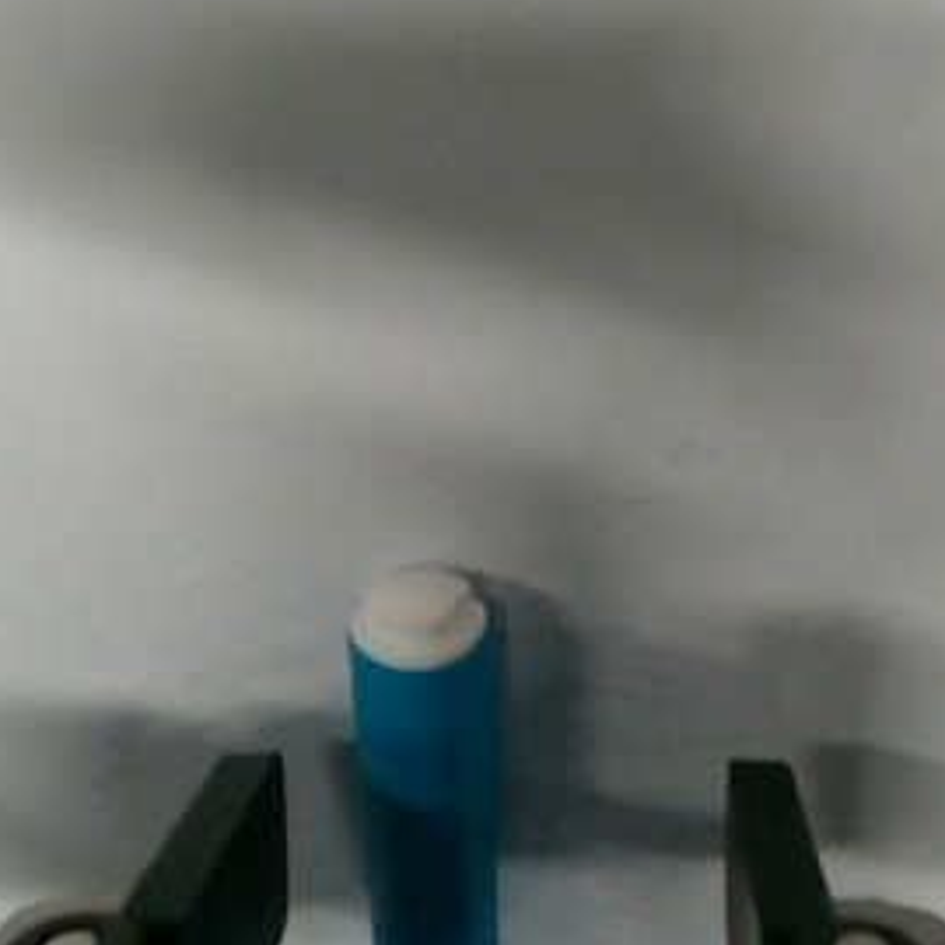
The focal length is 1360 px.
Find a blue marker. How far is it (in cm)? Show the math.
Position in the image: (428, 649)
Edge pixels: (374, 873), (496, 872)
Size in the image = √((496 − 374)² + (873 − 872)²) = 122 px
Real size ≈ 1.4 cm
Distance from the camera = focal length × real size / size in the image = 1360 × 1.4 / 122 = 15.6 cm
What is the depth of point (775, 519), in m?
0.158
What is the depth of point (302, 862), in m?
0.172
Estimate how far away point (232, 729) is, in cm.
16.6
